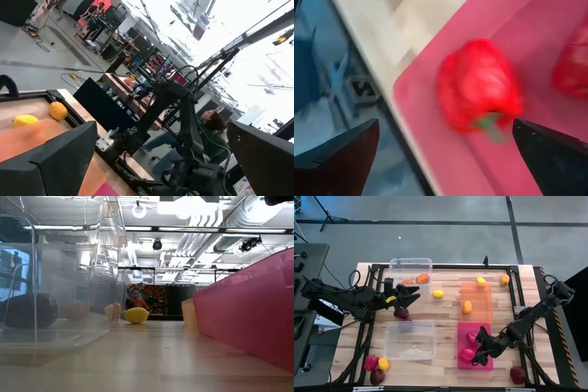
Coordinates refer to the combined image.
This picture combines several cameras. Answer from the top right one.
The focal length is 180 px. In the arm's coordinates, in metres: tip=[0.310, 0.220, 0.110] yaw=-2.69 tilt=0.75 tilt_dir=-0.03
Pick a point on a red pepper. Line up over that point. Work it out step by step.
Red pepper: pixel (479, 94)
Where the gripper would land: (486, 115)
Offset right in the image ~ -0.005 m
Offset up in the image ~ 0.018 m
Image right, in the arm's axes = (cos(yaw), sin(yaw)) = (cos(-2.69), sin(-2.69)) = (-0.900, -0.436)
Image up, in the arm's axes = (-sin(yaw), cos(yaw)) = (0.436, -0.900)
Move = offset right * image right + offset up * image up = -0.005 * (-0.900, -0.436) + 0.018 * (0.436, -0.900) = (0.012, -0.014) m
Goal = tip + move = (0.310, 0.220) + (0.012, -0.014) = (0.322, 0.206) m
Distance to move = sqrt(0.012**2 + (-0.014)**2) = 0.018 m
Lined up before the move (within 0.02 m)? 0.018 < 0.02, so yes
